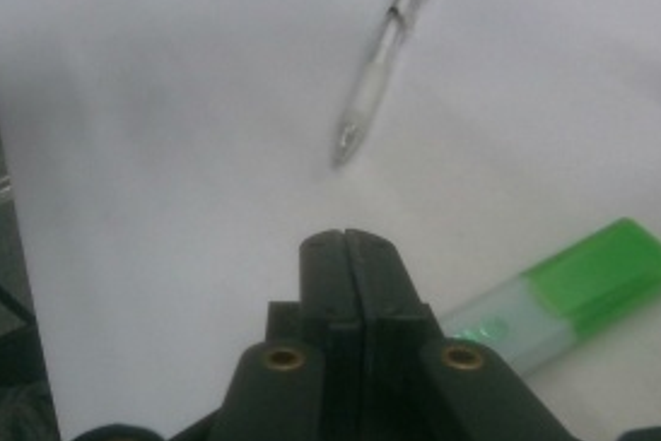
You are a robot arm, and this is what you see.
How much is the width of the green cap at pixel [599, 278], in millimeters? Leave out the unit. 23
